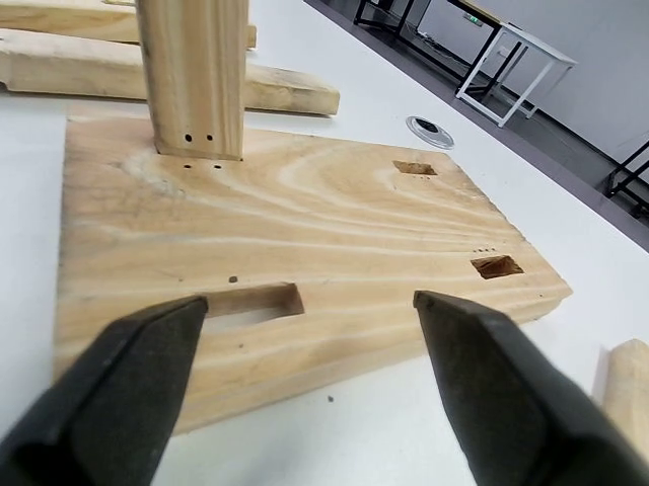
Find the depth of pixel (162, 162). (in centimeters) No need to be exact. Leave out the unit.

15

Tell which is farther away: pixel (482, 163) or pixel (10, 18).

pixel (482, 163)

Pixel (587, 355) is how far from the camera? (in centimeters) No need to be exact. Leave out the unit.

21

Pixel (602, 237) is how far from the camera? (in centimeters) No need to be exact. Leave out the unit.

35

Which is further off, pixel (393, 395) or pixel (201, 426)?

pixel (393, 395)

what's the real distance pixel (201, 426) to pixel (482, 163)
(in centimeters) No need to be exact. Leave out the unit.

39

